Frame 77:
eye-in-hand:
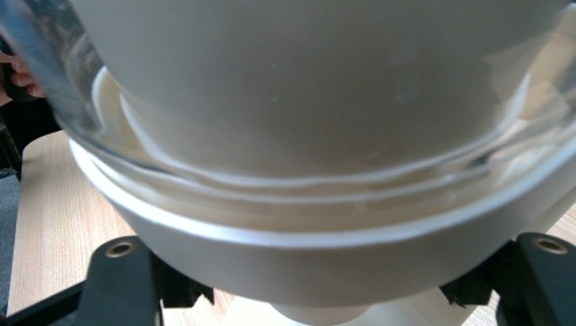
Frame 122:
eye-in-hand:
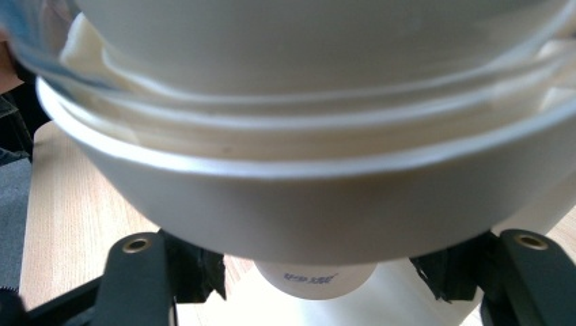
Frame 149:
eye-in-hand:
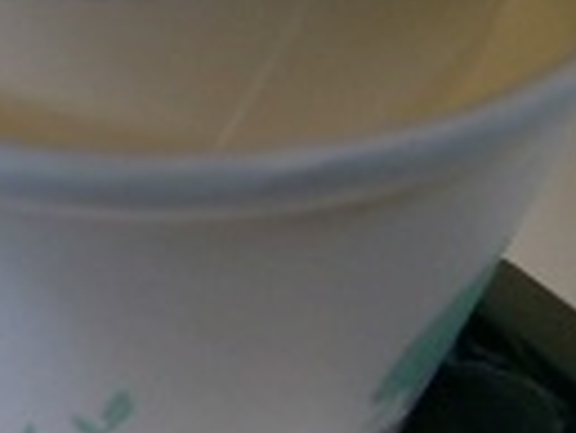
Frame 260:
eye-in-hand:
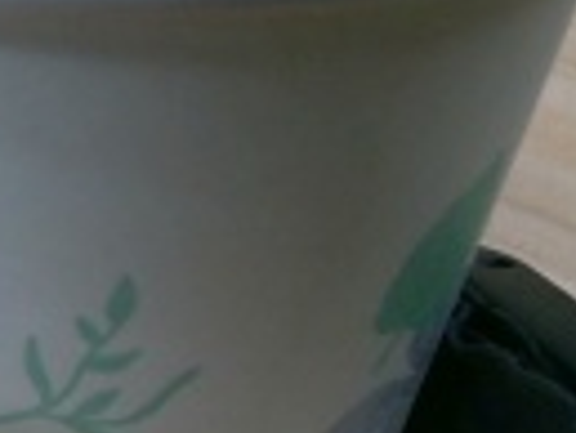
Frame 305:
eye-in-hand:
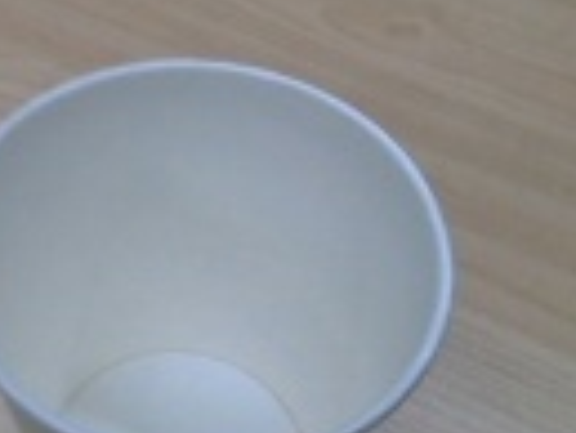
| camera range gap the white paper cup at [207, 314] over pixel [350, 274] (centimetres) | 3.1 |
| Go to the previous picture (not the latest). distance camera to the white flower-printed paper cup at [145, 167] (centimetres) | 4.9 |
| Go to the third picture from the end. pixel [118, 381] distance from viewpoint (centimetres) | 5.7 |
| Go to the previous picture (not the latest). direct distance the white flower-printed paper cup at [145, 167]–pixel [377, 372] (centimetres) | 2.8 |
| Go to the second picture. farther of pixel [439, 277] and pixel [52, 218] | pixel [52, 218] |
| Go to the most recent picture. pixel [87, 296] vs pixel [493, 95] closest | pixel [87, 296] |
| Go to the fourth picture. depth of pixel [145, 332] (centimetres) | 5.7 |
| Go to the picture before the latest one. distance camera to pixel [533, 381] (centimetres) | 8.0 |
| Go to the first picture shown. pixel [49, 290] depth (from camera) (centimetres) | 22.7 |
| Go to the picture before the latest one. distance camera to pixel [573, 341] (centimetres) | 8.3 |
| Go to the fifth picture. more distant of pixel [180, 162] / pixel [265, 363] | pixel [265, 363] |
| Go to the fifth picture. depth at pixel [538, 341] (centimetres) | 23.5 |
